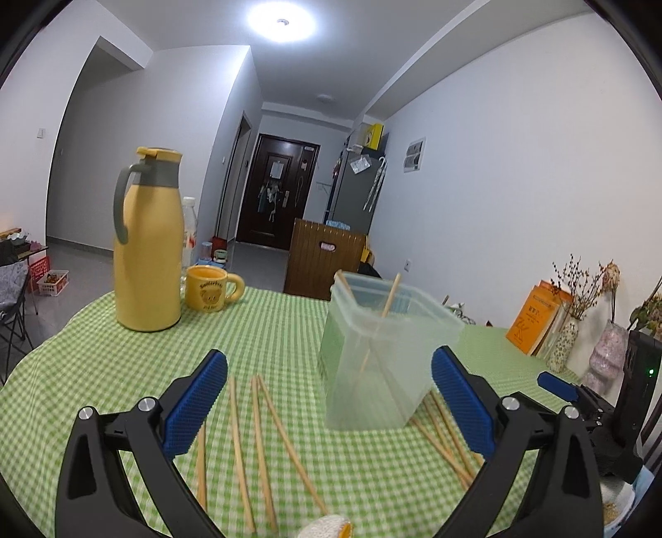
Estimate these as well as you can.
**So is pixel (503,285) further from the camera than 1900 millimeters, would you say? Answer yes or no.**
No

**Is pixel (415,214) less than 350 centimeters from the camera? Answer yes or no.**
Yes

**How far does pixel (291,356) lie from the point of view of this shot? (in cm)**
The depth is 43.9 centimeters.

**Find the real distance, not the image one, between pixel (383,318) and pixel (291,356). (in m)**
Around 0.252 meters, point to point.

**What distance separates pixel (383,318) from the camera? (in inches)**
9.5 inches, roughly.

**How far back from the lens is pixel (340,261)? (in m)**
It's 1.360 meters away.

